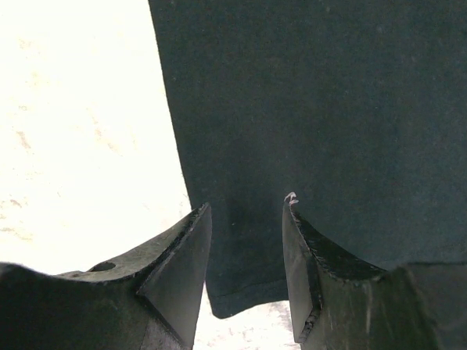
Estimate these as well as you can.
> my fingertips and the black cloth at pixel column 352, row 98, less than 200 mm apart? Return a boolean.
True
